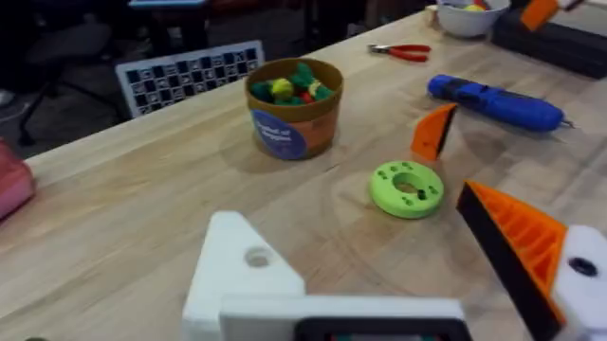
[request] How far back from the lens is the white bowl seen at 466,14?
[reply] Roughly 74.2 centimetres.
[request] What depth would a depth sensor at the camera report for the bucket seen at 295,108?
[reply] Roughly 43.1 centimetres.
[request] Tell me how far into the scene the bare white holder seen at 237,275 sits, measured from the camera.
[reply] Roughly 13.5 centimetres.
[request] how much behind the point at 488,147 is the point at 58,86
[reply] Roughly 202.5 centimetres.
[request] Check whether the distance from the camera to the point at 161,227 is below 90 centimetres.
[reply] Yes.
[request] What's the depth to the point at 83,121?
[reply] Roughly 224.5 centimetres.
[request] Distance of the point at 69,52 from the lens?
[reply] Roughly 196.6 centimetres.
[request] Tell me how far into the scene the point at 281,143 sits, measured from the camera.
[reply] Roughly 47.7 centimetres.
